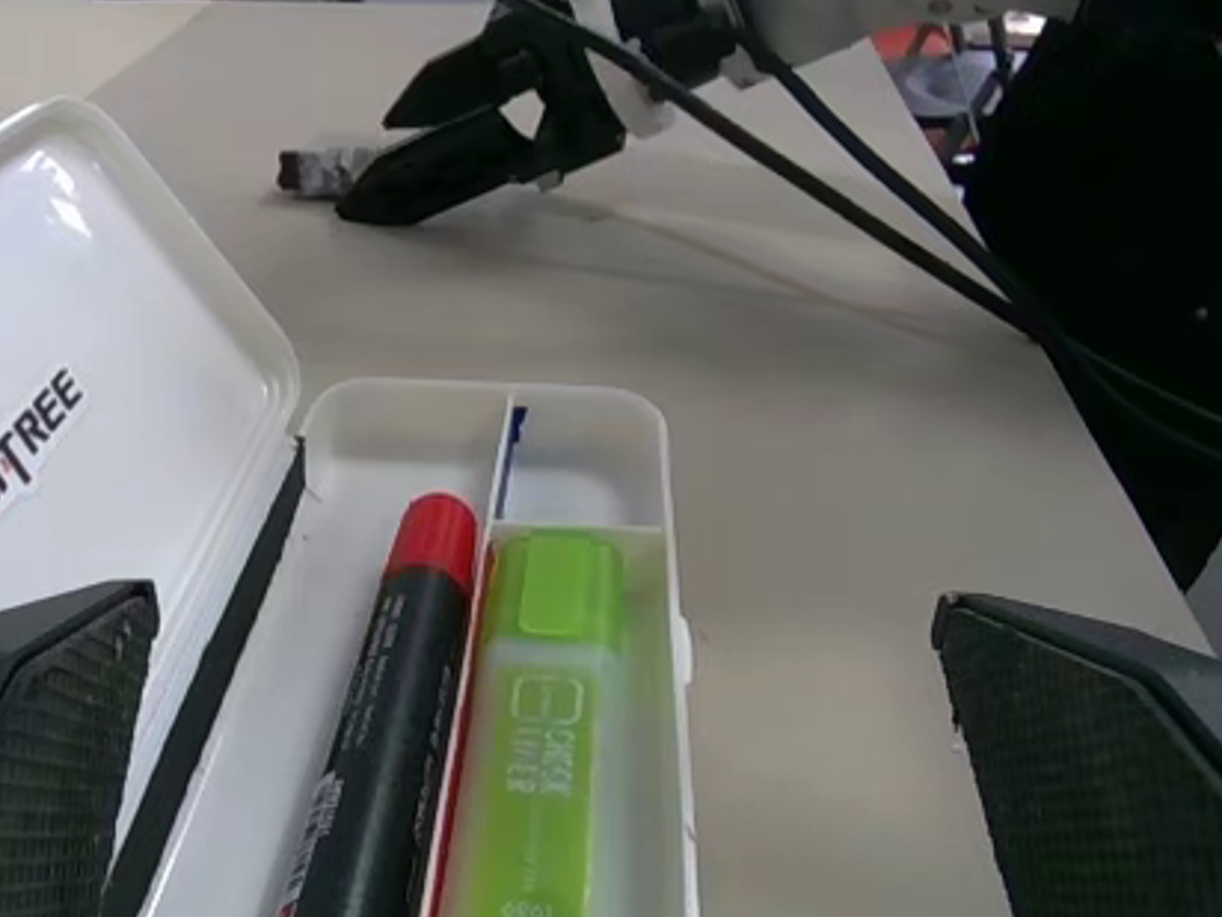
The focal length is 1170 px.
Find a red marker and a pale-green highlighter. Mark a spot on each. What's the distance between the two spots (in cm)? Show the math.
Red marker: pixel (372, 773), depth ≈ 17.2 cm
Pale-green highlighter: pixel (541, 802), depth ≈ 17.1 cm
Gap in the image plane ≈ 2.5 cm
Depth gap = 17.2 - 17.1 = 0.1 cm
Straight-line distance = sqrt(gap in the image plane^2 + depth gap^2) = sqrt(2.5^2 + 0.1^2) = 2.5 cm
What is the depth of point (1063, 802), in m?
0.081
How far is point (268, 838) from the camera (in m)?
0.181
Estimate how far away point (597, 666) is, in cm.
19.8
